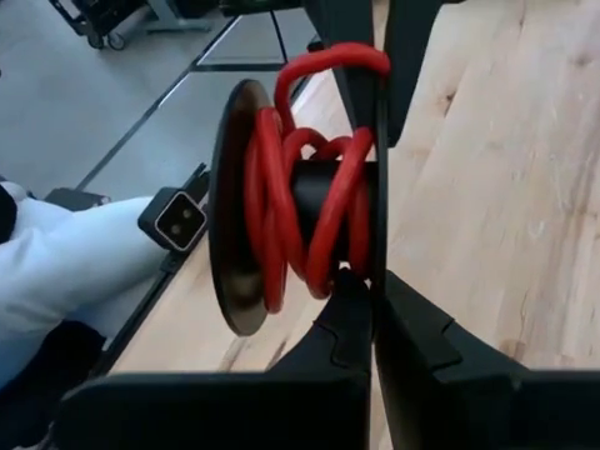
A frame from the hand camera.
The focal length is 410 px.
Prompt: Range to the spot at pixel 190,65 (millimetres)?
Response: Approx. 2574 mm

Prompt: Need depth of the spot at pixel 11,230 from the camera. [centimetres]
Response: Approx. 67.7 cm

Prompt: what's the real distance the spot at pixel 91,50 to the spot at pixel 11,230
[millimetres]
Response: Approx. 3351 mm

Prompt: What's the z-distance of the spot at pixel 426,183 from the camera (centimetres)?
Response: Approx. 33.3 cm

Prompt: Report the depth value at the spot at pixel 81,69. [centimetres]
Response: Approx. 325.5 cm

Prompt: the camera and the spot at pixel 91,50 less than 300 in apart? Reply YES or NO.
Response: YES

